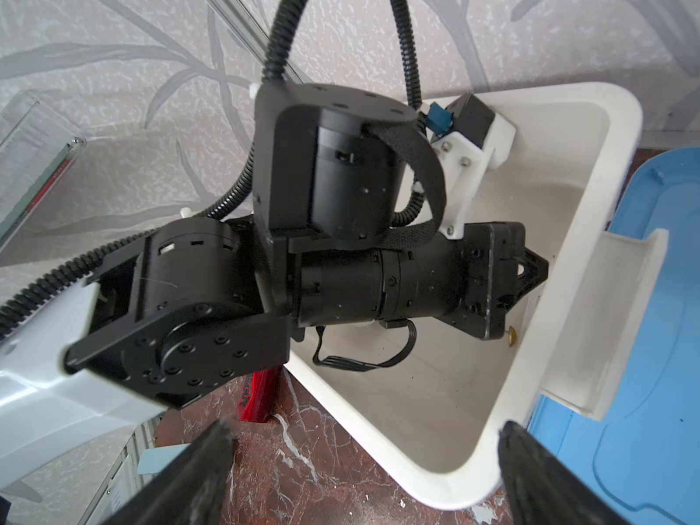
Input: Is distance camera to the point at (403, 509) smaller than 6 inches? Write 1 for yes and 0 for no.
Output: 0
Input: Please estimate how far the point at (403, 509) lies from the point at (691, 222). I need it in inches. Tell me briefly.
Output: Roughly 14.2 inches in a straight line.
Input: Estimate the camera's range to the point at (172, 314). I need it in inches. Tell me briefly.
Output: Roughly 4.6 inches.
